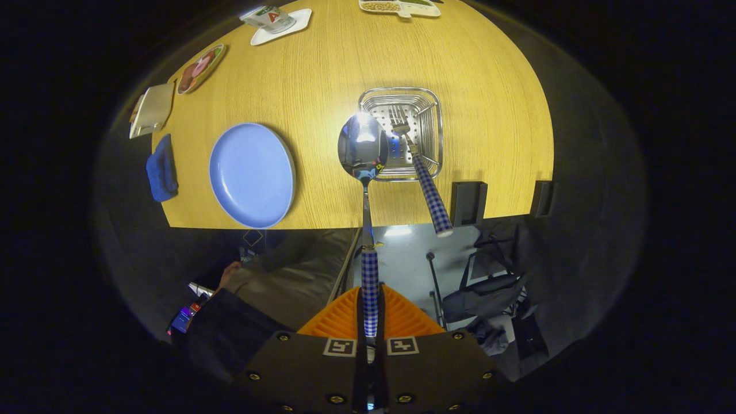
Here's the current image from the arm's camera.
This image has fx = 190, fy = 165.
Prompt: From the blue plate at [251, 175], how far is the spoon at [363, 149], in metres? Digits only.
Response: 0.256

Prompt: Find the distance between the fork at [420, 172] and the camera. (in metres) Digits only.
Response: 0.165

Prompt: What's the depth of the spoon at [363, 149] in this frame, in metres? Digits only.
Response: 0.149

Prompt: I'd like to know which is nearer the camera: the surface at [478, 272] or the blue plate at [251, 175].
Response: blue plate at [251, 175]

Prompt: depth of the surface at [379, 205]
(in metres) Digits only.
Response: 0.301

